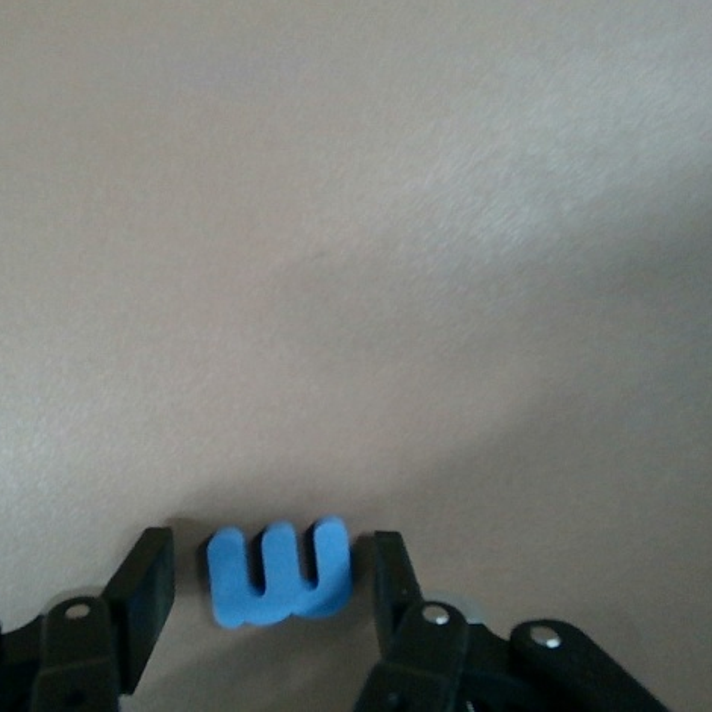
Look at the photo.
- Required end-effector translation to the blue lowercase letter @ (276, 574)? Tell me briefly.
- 0.2 cm right, 0.7 cm up and 1.3 cm back, gripper frame.
